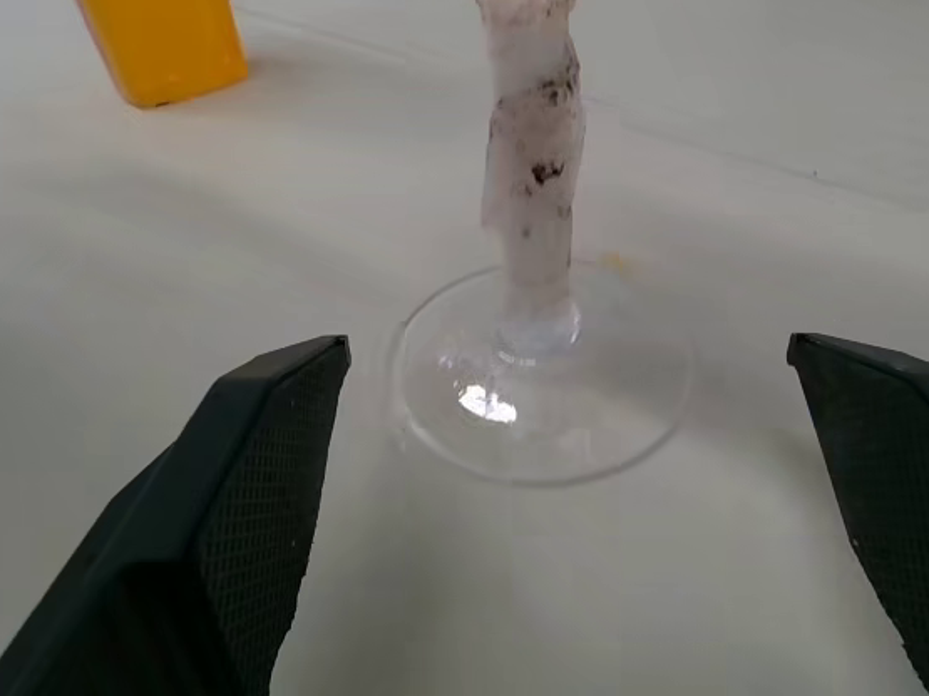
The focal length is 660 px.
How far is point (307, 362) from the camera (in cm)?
8.6
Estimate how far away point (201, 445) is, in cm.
6.5
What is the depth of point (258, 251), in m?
0.190
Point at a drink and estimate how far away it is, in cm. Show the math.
Position in the image: (146, 22)
Edges: (92, 37), (228, 2)
Span in the image = √((228 - 92)² + (37 - 2)²) = 140 px
Actual span ≈ 5.6 cm
Distance from the camera = focal length · actual span / span in the image = 660 · 5.6 / 140 = 26.4 cm
